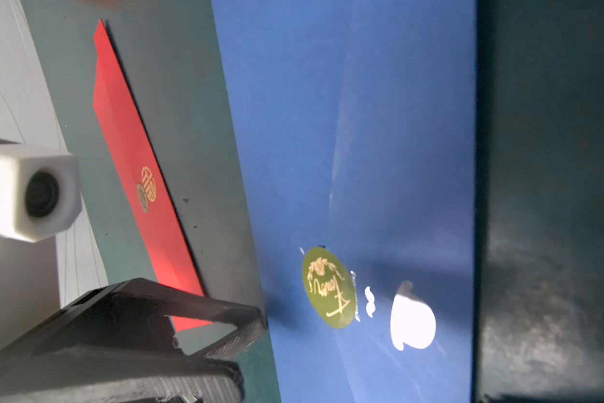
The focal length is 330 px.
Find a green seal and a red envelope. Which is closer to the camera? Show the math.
Green seal: pixel (327, 280), depth ≈ 12.9 cm
Red envelope: pixel (114, 106), depth ≈ 26.5 cm
Depths: 12.9 < 26.5
Closer to the camera: green seal
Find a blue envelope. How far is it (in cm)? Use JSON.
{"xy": [347, 41], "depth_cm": 9.5}
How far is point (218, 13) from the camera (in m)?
0.135
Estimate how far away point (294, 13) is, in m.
0.107
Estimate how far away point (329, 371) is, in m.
0.145
